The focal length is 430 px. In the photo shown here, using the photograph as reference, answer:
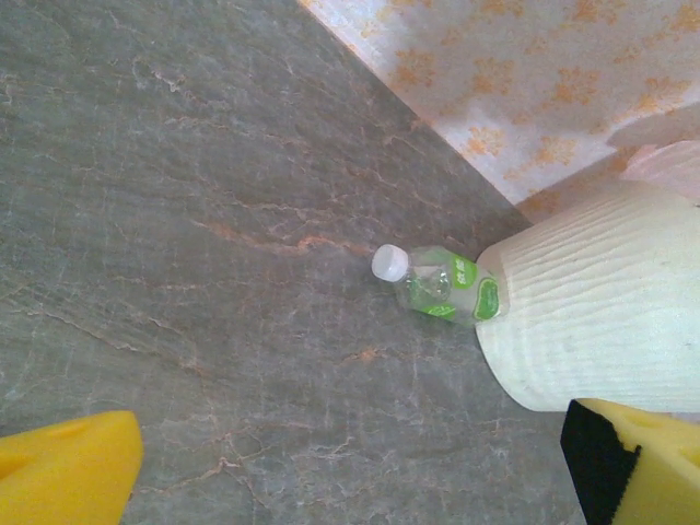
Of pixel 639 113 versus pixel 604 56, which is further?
pixel 639 113

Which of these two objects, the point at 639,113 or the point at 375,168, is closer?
the point at 375,168

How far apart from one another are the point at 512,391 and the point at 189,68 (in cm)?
46.5

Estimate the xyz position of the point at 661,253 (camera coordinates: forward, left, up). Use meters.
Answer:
(0.354, -0.263, 0.009)

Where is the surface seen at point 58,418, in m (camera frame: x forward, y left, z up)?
(0.230, 0.154, -0.083)

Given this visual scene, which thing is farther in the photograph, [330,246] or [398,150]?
[398,150]

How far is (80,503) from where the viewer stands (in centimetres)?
7.8

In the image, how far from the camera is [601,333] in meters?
0.391

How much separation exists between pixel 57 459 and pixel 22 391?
0.195m

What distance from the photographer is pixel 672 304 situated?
13.62 inches

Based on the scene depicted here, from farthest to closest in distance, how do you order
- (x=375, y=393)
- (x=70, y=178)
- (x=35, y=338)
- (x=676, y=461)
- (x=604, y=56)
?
(x=604, y=56) > (x=375, y=393) > (x=70, y=178) > (x=35, y=338) > (x=676, y=461)

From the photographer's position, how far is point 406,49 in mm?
509

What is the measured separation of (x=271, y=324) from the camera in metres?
0.331

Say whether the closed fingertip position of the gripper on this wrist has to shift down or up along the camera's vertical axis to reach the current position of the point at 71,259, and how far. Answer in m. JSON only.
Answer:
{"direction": "up", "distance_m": 0.037}

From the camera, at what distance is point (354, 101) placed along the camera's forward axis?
48.9 centimetres

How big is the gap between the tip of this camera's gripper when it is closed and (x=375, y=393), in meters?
0.293

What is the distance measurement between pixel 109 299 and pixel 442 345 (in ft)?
1.041

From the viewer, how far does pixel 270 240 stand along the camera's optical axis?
1.163ft

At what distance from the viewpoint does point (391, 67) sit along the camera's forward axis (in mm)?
529

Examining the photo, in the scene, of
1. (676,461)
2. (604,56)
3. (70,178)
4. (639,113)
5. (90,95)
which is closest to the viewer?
(676,461)

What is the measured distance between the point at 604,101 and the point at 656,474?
0.562m

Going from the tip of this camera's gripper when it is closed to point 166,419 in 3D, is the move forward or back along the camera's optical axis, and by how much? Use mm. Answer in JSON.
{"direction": "forward", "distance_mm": 170}

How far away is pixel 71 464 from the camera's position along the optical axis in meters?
0.076

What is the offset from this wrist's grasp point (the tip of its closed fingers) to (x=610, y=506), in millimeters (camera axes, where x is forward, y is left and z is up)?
(-18, -46, -8)

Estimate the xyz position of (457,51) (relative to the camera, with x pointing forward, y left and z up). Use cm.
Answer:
(49.8, -13.2, 24.6)

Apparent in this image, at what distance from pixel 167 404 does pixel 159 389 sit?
10 millimetres
